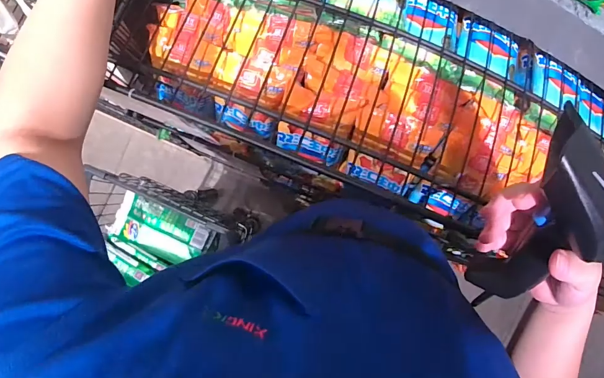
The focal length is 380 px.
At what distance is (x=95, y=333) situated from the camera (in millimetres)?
167

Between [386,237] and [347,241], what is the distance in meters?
0.047

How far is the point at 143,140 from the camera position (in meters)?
1.404

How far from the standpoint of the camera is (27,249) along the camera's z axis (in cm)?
17.7

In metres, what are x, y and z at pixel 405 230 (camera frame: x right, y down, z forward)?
(0.111, 0.044, 0.393)

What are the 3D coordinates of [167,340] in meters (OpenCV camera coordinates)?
(-0.069, 0.084, 0.187)

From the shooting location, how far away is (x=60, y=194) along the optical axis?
8.47 inches

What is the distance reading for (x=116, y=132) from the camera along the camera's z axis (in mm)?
1363

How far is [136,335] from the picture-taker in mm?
180

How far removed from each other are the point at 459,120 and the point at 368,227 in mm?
213

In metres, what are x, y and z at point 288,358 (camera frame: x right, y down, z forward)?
(-0.003, 0.098, 0.208)

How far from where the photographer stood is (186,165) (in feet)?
4.589

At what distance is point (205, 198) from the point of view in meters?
1.273

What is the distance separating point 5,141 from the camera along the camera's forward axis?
0.227 metres
